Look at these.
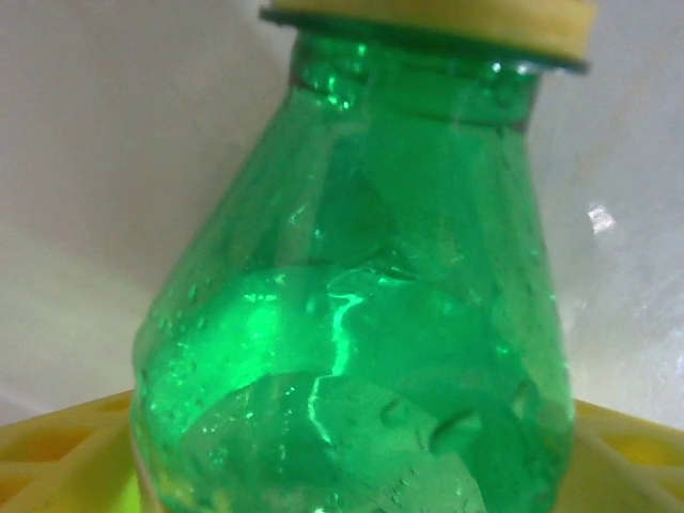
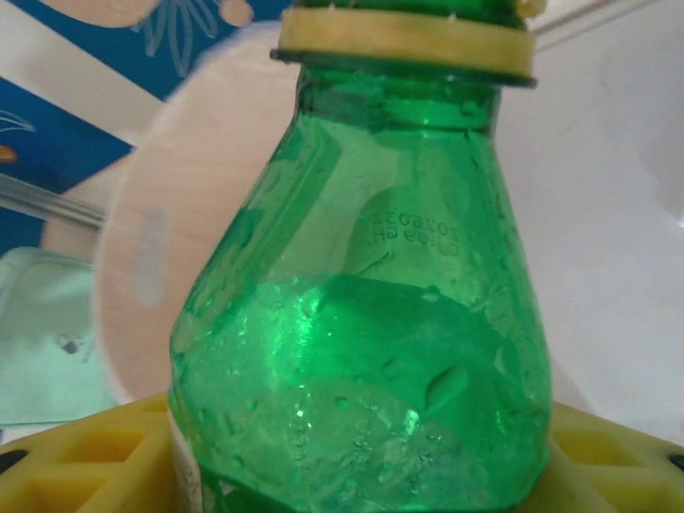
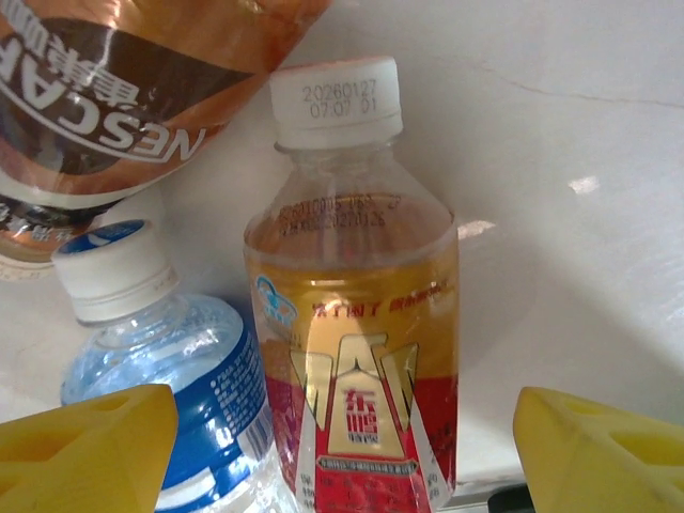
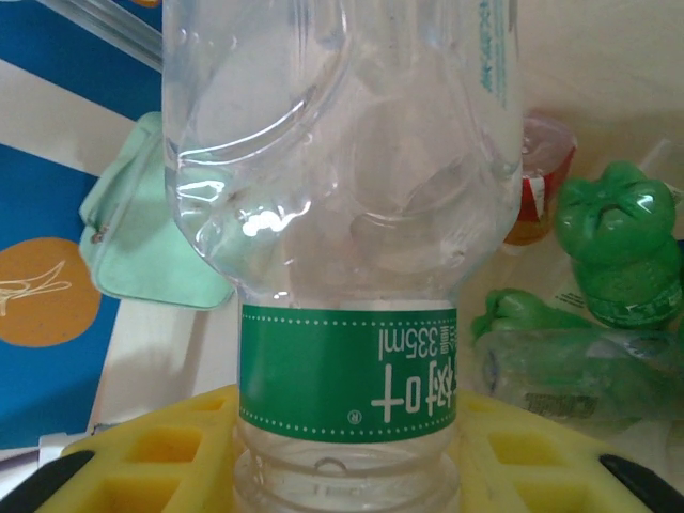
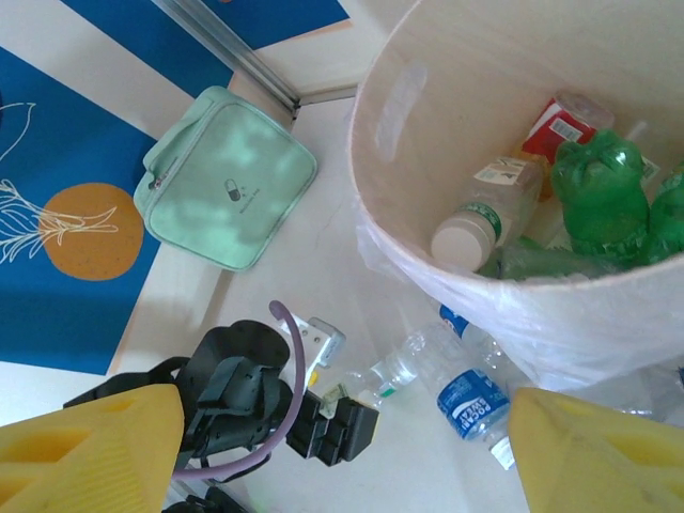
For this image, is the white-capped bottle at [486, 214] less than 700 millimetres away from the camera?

Yes

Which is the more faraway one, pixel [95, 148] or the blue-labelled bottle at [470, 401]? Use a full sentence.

Ranking pixel [95, 148] and the blue-labelled bottle at [470, 401] by depth, the farther comes out as pixel [95, 148].

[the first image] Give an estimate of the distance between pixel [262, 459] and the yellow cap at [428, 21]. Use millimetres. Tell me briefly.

Pixel [262, 459] and the yellow cap at [428, 21] are 69 millimetres apart.

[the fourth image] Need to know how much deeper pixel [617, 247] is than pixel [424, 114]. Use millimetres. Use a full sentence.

From the viewpoint, pixel [617, 247] is farther than pixel [424, 114] by approximately 156 millimetres.

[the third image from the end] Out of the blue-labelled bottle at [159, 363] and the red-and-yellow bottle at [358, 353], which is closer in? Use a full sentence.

Weighing the blue-labelled bottle at [159, 363] against the red-and-yellow bottle at [358, 353] for camera distance, the nearer is the red-and-yellow bottle.

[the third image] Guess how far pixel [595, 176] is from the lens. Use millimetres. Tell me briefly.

Along the camera's viewing axis, pixel [595, 176] is 126 millimetres out.

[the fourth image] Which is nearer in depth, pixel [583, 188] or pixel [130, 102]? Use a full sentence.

From the camera's viewpoint, the closer of pixel [583, 188] and pixel [130, 102] is pixel [583, 188].

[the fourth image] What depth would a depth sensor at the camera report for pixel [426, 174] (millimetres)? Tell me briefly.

Measured from the camera, pixel [426, 174] is 81 millimetres away.

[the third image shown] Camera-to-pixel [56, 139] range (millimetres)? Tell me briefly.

The camera is separated from pixel [56, 139] by 88 millimetres.

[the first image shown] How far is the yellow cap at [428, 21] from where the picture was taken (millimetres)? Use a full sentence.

From the lens, the yellow cap at [428, 21] is about 65 millimetres away.

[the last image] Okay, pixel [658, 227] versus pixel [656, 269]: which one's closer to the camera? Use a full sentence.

Looking at pixel [658, 227] and pixel [656, 269], what sits nearer the lens is pixel [656, 269].

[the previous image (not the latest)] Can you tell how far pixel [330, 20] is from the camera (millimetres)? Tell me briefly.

The depth of pixel [330, 20] is 79 millimetres.

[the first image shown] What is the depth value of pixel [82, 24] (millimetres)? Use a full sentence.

Relative to the camera, pixel [82, 24] sits at a depth of 74 millimetres.

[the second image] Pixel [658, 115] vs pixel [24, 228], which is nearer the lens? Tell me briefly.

Depth-wise, of pixel [658, 115] and pixel [24, 228], the nearer is pixel [658, 115].

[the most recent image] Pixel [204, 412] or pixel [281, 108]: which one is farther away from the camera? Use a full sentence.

From the camera's viewpoint, the farther of pixel [204, 412] and pixel [281, 108] is pixel [281, 108].

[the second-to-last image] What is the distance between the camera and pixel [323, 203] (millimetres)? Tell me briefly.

In camera coordinates, pixel [323, 203] has a depth of 79 millimetres.

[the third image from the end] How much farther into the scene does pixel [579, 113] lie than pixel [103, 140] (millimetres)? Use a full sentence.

The front-to-back separation from pixel [103, 140] back to pixel [579, 113] is 30 millimetres.

